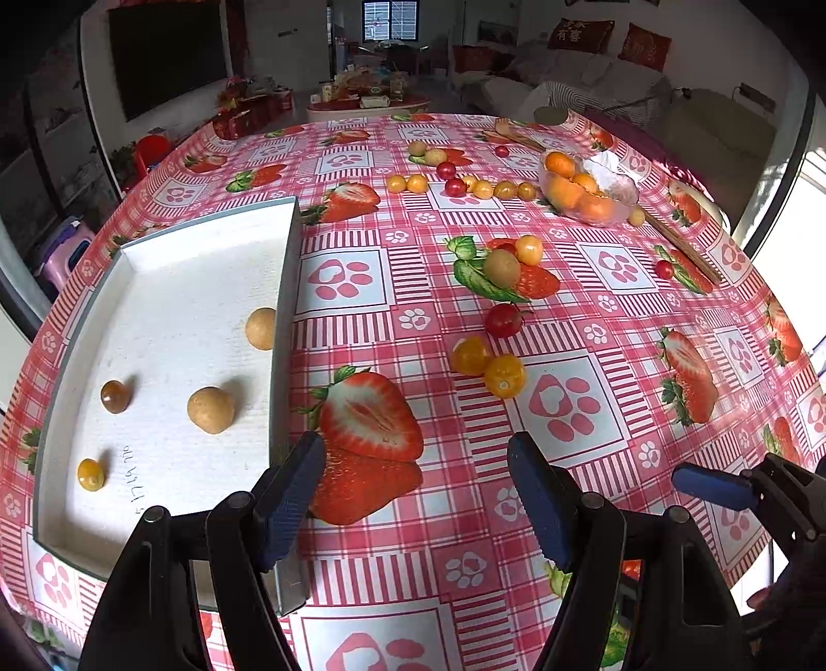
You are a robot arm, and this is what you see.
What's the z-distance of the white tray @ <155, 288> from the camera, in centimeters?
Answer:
22 centimeters.
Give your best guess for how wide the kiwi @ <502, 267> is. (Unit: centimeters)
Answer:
3 centimeters.
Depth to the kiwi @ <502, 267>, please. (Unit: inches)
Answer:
8 inches.
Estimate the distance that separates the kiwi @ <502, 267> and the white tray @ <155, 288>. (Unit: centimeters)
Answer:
30 centimeters.
